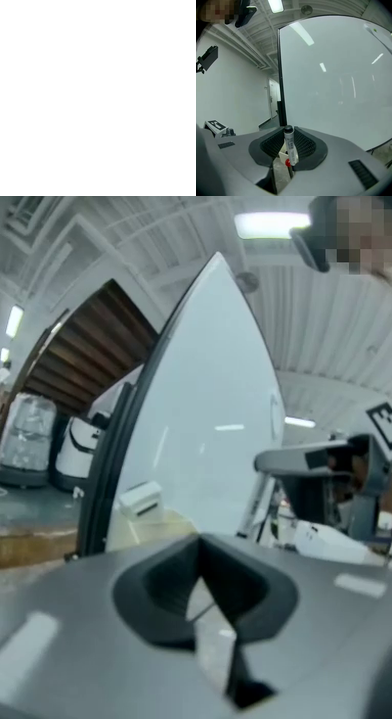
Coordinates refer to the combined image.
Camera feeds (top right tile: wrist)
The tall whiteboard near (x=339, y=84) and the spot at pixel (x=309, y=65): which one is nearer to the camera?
The tall whiteboard near (x=339, y=84) is closer to the camera.
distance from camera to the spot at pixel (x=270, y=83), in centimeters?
The spot at pixel (x=270, y=83) sits about 274.8 centimeters away.
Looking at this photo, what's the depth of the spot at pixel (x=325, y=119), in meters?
0.206 meters.
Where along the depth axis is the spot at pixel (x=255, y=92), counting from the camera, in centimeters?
About 165.9 centimeters.
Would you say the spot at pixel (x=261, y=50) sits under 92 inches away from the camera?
yes
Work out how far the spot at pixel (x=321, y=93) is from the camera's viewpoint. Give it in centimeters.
That's 21.0 centimeters.
